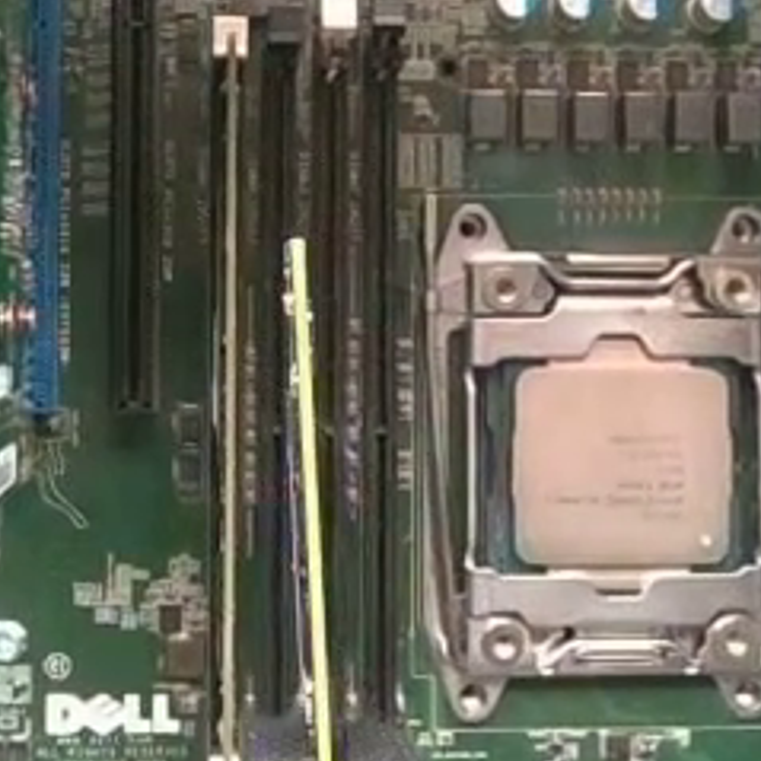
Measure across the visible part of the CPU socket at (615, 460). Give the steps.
Physical size ≈ 8.3 cm
Edge pixels: (611, 256), (620, 676)
Size in the image = √((620 - 611)² + (676 - 256)²) = 420 px
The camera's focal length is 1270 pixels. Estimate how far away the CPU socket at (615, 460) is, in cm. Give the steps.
Distance from the camera = focal length × physical size / size in the image = 1270 × 8.3 / 420 = 25.1 cm
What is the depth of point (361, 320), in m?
0.25
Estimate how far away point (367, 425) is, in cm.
25.0
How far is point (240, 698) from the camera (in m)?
0.25
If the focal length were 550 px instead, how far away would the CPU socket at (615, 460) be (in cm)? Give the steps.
Distance from the camera = focal length × physical size / size in the image = 550 × 8.3 / 420 = 10.9 cm
